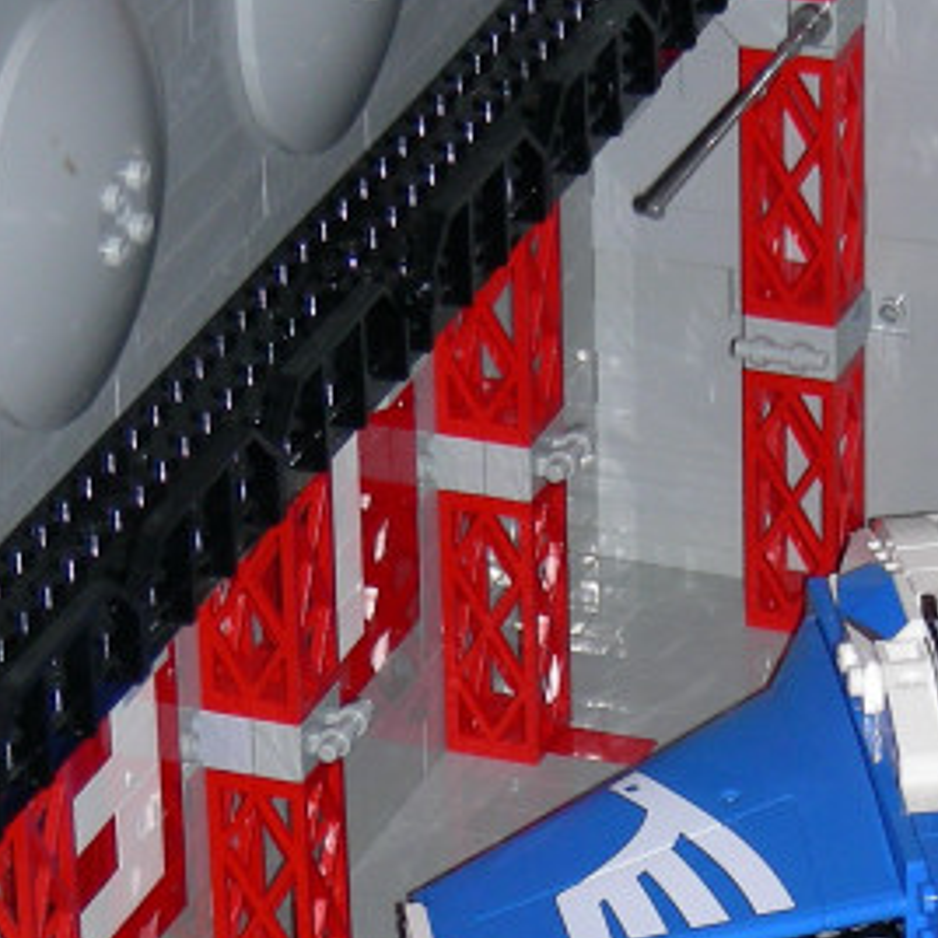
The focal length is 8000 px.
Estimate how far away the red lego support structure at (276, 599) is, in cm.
119.8
